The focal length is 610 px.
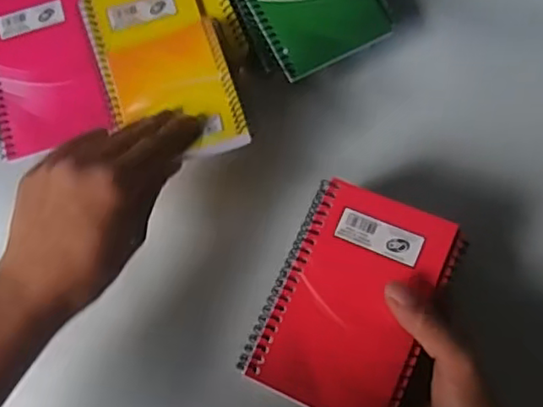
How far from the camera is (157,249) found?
1.450 feet

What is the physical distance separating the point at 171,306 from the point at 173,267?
2.8 cm

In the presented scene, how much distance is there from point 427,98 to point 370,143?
5.5 centimetres

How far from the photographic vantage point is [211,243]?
0.448 m

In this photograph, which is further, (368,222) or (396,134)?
(396,134)

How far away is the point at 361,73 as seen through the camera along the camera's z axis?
46.6cm

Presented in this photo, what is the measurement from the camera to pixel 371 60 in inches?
18.41

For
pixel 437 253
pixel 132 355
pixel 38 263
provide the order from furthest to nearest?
pixel 132 355
pixel 437 253
pixel 38 263

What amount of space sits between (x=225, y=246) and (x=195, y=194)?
0.146 feet

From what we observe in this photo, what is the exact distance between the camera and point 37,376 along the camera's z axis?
1.374ft

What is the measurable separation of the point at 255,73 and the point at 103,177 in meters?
0.176

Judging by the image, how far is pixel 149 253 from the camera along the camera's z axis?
0.441 m

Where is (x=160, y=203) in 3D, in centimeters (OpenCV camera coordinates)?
(-8.1, 0.0, 44.6)

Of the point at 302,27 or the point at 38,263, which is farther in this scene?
the point at 302,27

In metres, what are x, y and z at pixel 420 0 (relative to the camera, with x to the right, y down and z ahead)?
(0.115, -0.157, 0.475)

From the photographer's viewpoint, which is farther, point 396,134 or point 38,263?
point 396,134

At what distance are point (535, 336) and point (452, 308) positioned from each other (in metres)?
0.096

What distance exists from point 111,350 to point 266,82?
0.733ft

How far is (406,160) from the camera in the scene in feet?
1.499

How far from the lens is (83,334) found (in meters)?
0.427

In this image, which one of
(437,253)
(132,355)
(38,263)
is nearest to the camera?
(38,263)

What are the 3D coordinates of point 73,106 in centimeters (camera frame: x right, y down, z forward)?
(-14.3, -7.0, 43.9)

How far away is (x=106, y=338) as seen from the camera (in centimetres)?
42.9
